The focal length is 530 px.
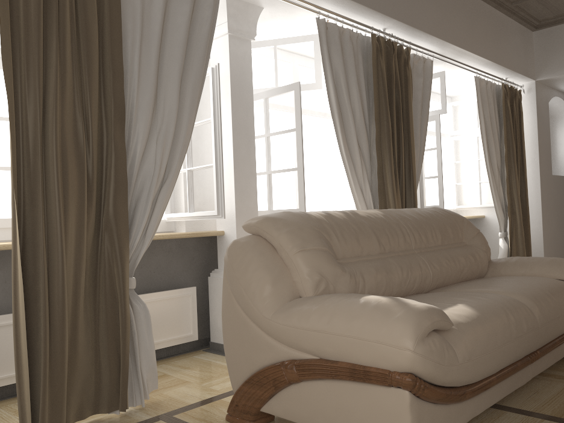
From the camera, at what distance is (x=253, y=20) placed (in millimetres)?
3595

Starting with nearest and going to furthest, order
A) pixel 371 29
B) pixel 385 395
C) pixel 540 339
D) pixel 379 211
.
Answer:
pixel 385 395, pixel 540 339, pixel 379 211, pixel 371 29

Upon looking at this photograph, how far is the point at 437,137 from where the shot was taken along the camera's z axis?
5082 mm

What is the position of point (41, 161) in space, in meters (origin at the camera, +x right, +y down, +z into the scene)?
(-0.97, -0.20, 2.16)

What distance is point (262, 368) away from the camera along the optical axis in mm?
2189

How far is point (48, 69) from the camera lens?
87.1 inches

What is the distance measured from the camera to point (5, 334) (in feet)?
8.80

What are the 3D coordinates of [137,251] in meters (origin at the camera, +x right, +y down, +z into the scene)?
(-0.70, 0.19, 2.60)

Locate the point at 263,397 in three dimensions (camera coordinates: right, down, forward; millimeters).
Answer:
(-74, 748, 2156)

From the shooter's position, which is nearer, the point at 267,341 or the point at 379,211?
the point at 267,341

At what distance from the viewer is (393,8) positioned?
3.92 meters

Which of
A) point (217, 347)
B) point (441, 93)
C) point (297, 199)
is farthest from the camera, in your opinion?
point (441, 93)

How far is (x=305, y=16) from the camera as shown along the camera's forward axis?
3.81 metres

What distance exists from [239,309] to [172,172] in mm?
828

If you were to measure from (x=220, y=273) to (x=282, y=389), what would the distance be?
59.2 inches

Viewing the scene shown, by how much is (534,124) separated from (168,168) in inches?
190

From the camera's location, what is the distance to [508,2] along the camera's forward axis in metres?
5.21

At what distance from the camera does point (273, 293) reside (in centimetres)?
219

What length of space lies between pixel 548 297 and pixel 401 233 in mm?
765

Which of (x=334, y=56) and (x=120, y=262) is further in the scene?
(x=334, y=56)

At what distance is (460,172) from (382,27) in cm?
309

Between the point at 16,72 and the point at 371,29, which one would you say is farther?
the point at 371,29

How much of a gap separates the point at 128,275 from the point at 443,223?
1.85 meters
